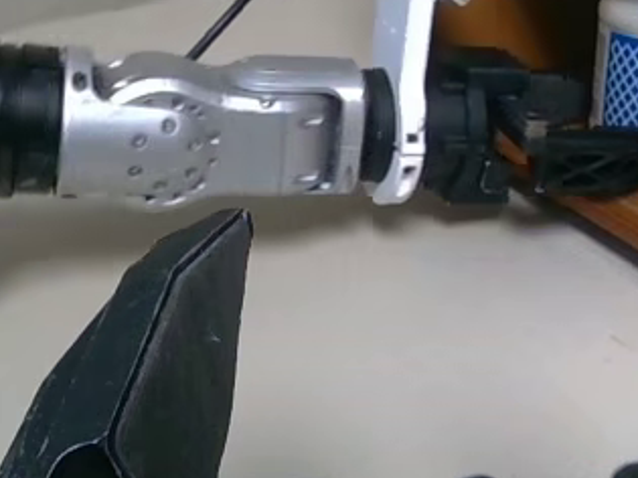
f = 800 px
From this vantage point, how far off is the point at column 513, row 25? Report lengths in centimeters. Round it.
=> About 39 centimeters.
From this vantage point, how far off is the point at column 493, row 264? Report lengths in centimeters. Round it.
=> About 31 centimeters.
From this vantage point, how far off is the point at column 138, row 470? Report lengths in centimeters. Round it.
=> About 7 centimeters.
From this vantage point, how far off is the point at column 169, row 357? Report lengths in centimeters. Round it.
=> About 8 centimeters.
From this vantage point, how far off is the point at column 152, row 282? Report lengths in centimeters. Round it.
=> About 9 centimeters.
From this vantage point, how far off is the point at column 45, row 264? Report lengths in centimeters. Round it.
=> About 32 centimeters.
